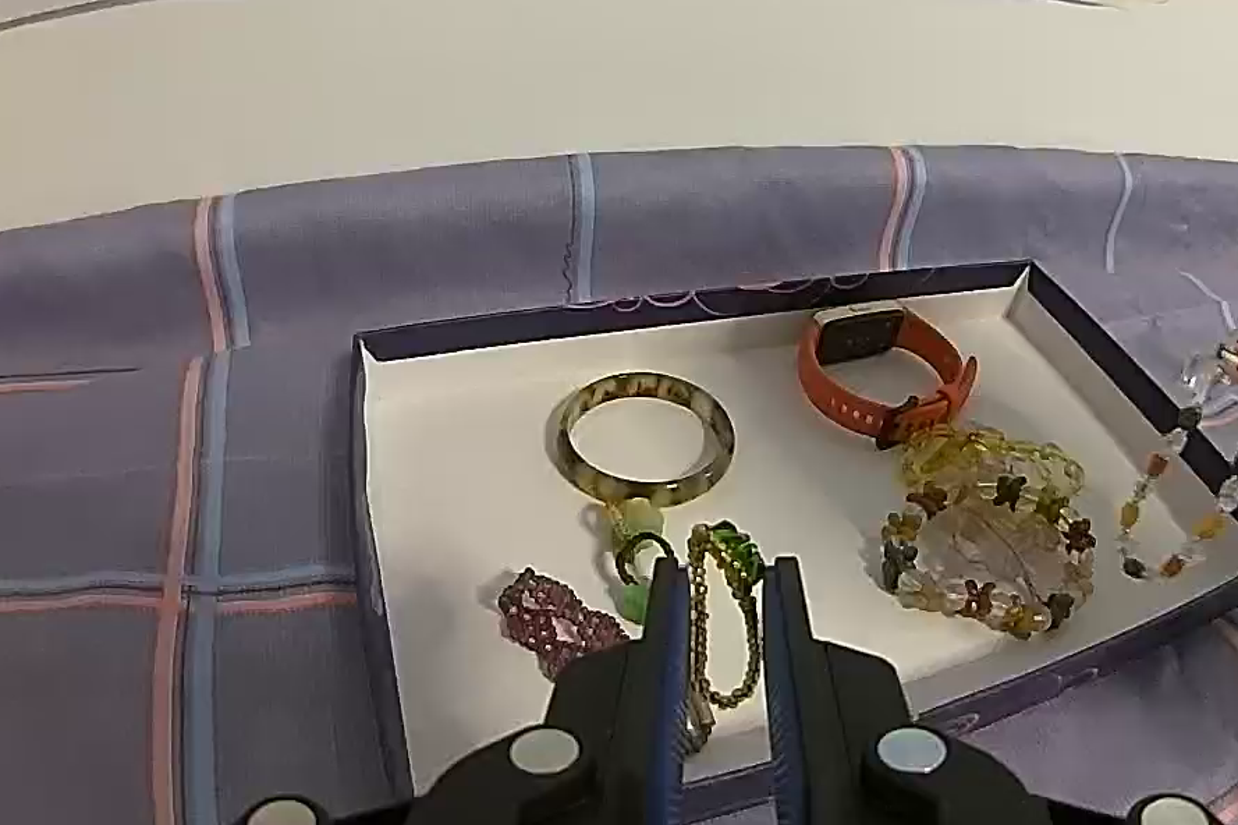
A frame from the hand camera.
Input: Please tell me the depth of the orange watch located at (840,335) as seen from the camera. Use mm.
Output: 341 millimetres
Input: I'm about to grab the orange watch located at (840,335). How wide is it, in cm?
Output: 6.8 centimetres
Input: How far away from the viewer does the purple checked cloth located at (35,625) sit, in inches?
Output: 7.6 inches
